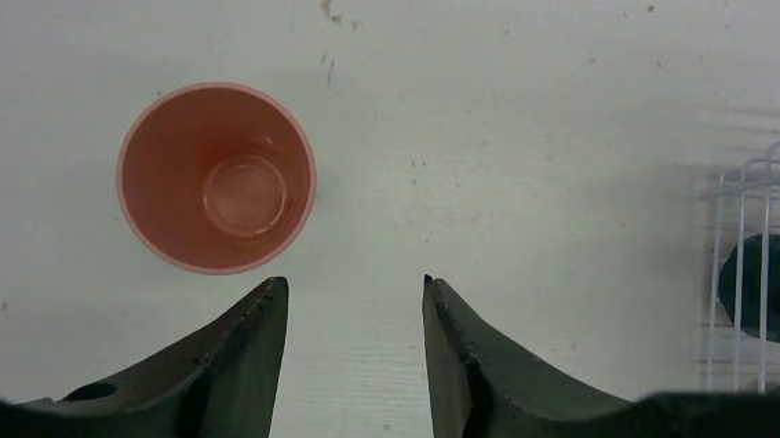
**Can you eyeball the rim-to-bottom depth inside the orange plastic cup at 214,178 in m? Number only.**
0.145

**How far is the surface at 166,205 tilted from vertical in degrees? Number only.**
2

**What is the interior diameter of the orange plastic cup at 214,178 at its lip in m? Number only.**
0.080

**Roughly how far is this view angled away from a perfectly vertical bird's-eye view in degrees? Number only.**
9

